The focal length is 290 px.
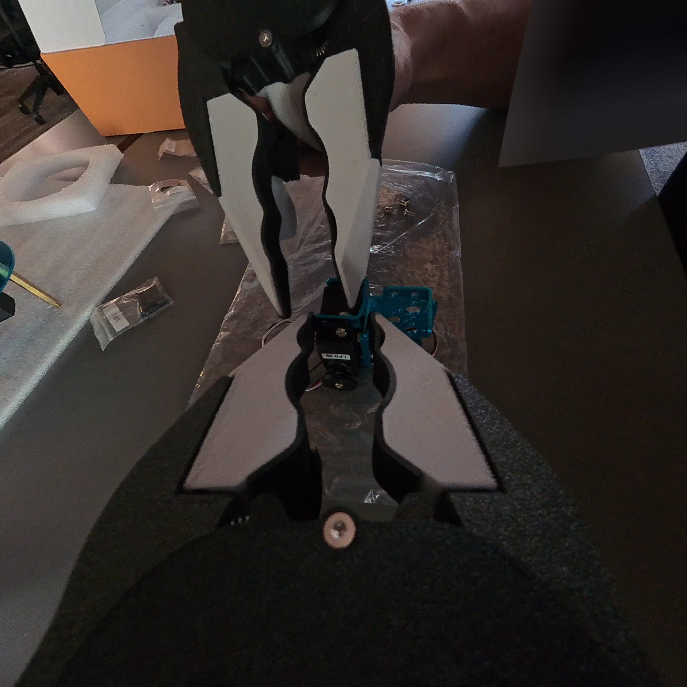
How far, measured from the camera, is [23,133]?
2219 millimetres

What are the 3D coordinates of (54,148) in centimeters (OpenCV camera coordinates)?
(-40.1, -27.1, 40.0)

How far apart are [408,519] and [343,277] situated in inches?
3.99

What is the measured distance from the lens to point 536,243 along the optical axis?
230 millimetres

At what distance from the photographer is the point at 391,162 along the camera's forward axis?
302 mm

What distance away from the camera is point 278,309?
14.9 centimetres

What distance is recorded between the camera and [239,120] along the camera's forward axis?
0.13 m

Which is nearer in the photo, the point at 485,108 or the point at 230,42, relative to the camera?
the point at 230,42

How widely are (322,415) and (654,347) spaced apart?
0.21 metres

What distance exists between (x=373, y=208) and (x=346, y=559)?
125 mm

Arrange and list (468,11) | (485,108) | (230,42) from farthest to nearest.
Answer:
(485,108)
(468,11)
(230,42)

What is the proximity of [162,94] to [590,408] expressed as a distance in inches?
21.02

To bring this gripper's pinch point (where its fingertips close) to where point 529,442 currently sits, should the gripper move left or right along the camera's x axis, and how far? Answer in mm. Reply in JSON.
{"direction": "right", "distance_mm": 103}

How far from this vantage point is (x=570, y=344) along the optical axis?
18.5cm

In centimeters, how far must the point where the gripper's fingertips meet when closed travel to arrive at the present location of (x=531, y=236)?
18.8

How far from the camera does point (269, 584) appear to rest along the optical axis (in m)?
0.04

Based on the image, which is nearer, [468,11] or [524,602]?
[524,602]

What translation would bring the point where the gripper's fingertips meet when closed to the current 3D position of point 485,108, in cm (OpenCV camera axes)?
(16.7, -26.2, 18.7)

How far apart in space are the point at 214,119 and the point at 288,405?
0.444 feet

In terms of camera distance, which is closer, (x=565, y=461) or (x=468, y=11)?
(x=565, y=461)

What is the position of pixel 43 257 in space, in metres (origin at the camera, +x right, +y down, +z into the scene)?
(-0.285, -0.081, 0.274)

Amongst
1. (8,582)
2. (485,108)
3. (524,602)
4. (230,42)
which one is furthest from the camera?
(485,108)

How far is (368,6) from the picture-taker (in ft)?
0.36

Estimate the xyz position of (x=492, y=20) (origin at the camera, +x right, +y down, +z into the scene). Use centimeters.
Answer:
(12.2, -26.4, 23.6)

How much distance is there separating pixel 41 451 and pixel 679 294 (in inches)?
17.02

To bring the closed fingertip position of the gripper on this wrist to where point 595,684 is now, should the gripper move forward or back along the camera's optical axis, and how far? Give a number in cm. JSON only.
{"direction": "back", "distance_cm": 11.6}

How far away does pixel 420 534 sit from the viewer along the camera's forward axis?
0.167 ft
